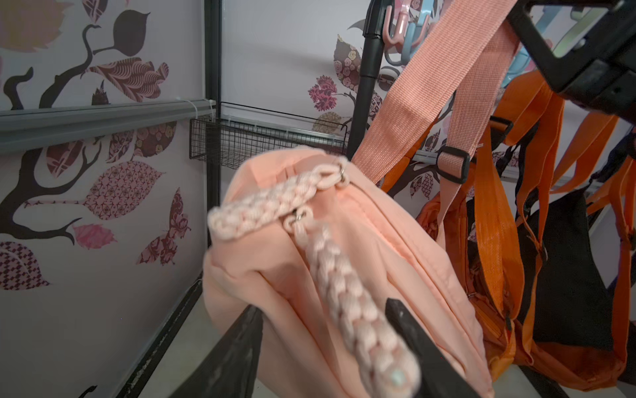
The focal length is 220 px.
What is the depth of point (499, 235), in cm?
33.7
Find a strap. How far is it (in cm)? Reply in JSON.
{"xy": [442, 61], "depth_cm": 17.8}
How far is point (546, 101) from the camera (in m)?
0.296
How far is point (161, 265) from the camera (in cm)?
50.4
